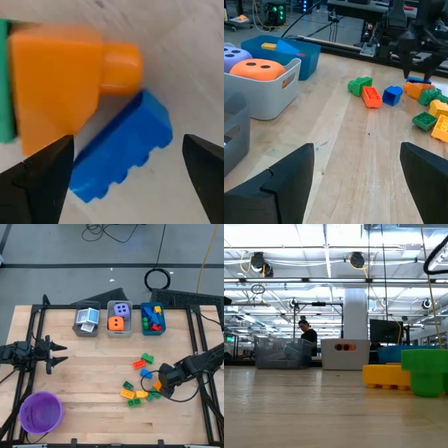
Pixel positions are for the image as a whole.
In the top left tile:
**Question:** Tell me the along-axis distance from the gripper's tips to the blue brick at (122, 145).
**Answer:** about 0.007 m

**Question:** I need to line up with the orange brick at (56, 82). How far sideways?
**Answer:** 0.034 m to the left

